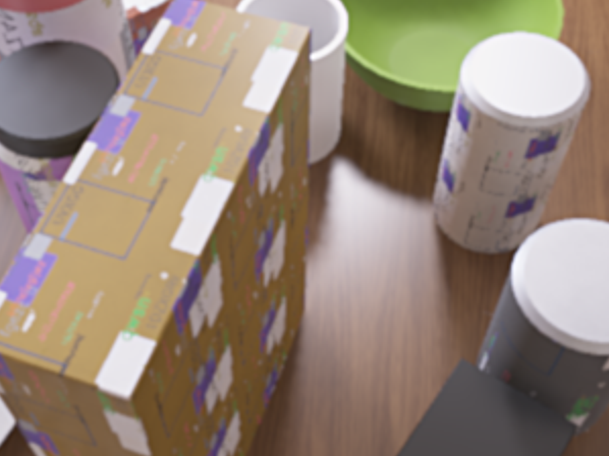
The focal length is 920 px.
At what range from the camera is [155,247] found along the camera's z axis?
1.000ft

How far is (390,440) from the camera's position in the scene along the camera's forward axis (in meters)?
0.496

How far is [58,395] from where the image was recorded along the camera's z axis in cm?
29.3

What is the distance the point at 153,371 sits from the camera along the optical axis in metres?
0.288

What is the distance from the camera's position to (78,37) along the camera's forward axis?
0.490 metres

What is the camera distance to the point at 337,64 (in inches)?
21.81

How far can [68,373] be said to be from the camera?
0.277 metres

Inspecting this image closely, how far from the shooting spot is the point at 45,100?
43.4 cm
